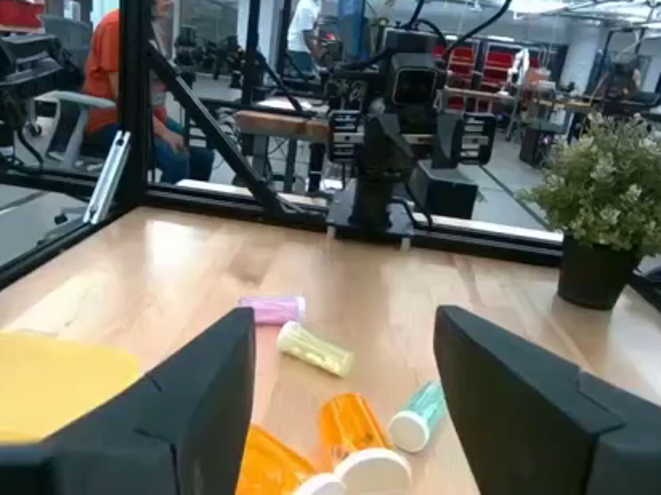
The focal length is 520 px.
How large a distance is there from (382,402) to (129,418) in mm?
362

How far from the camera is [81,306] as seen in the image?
472 mm

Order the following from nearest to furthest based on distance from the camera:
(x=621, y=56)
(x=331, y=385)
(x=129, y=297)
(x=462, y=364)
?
1. (x=462, y=364)
2. (x=331, y=385)
3. (x=129, y=297)
4. (x=621, y=56)

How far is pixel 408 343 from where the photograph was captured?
500mm

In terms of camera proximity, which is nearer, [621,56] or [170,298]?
[170,298]

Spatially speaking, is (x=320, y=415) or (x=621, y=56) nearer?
(x=320, y=415)

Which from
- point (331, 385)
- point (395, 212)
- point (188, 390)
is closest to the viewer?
point (188, 390)

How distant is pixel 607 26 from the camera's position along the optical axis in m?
4.098

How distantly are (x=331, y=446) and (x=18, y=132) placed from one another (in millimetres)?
769

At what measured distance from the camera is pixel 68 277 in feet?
1.723

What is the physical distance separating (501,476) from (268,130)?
6.554 feet

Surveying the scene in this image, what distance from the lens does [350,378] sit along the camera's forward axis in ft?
1.408

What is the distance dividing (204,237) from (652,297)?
590mm

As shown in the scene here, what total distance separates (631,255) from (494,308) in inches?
6.18

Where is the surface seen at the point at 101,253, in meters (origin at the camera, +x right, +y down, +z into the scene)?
(-0.267, 0.008, 0.595)

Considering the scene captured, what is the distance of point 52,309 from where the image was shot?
18.03 inches

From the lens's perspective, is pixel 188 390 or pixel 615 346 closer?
pixel 188 390

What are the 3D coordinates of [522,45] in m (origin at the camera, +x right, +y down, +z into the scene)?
(1.516, -1.605, 4.194)

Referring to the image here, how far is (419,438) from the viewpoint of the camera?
350mm

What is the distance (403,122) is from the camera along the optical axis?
23.19 inches

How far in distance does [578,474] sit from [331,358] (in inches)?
14.99

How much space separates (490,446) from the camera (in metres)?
0.088

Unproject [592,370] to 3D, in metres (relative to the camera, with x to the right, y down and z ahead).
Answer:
(0.248, 0.117, 0.504)
